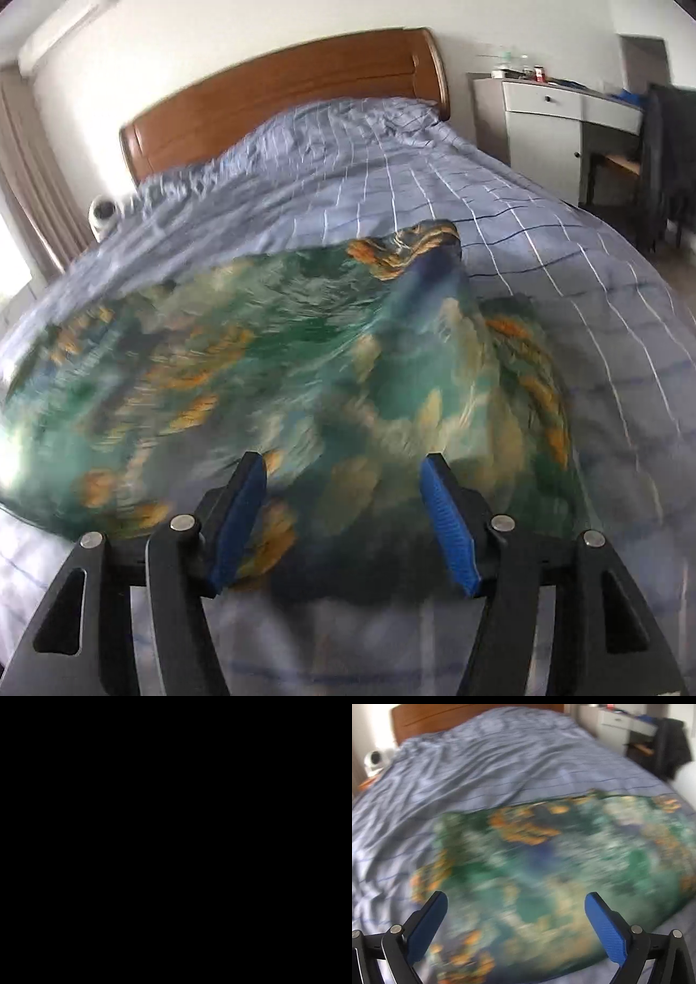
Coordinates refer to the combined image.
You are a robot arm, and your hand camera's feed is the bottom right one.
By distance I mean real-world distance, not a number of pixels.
Straight-line distance, point column 551, row 765 to point column 566, row 835: 0.412 m.
As the crow flies, the large green garment near column 557, row 856 to point column 417, row 796 is 0.496 m.
The camera sees the large green garment near column 557, row 856 at a depth of 0.213 m.
The estimated depth of point column 539, row 741 from the camera is 0.829 m.
In camera coordinates, point column 558, row 943 has a depth of 0.146 m.
The estimated depth of point column 417, row 796 from the camera is 0.460 m.
The range from the camera to point column 493, row 944 is 0.149 m.
The distance separating point column 539, row 741 and point column 397, row 800 is roughly 0.782 m.
